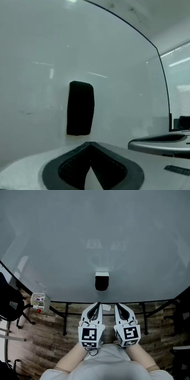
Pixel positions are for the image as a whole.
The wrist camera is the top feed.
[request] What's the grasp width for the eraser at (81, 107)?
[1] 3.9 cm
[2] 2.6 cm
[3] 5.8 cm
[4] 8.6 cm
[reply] 3
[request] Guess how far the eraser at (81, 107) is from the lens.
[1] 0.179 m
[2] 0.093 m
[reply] 1
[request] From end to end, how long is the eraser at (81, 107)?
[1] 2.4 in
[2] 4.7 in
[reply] 2
